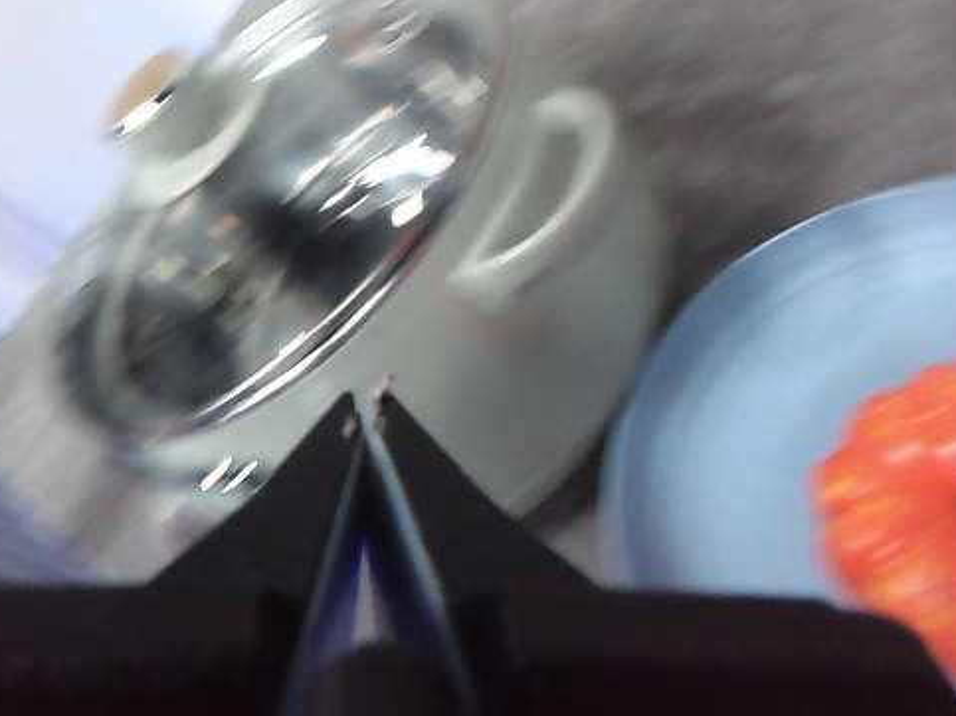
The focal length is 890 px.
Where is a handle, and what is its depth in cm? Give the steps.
Location: (576, 115)
Edges: (494, 311), (597, 95)
Size in the image = √((597 − 494)² + (311 − 95)²) = 239 px
Real size ≈ 7.4 cm
Distance = focal length × real size / size in the image = 890 × 7.4 / 239 = 27.6 cm
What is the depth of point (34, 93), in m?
1.27
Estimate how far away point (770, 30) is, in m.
0.41
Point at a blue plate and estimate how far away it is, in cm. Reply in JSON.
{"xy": [861, 295], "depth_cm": 30.7}
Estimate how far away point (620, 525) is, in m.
0.30
